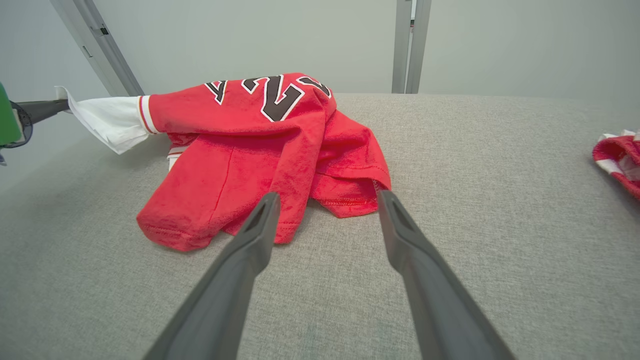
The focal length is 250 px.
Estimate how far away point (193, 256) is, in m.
0.220
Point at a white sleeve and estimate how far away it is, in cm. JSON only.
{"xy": [110, 116], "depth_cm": 29.7}
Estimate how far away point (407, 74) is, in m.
0.671
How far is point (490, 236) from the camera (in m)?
0.195
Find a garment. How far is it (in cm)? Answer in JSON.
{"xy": [263, 136], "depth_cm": 25.3}
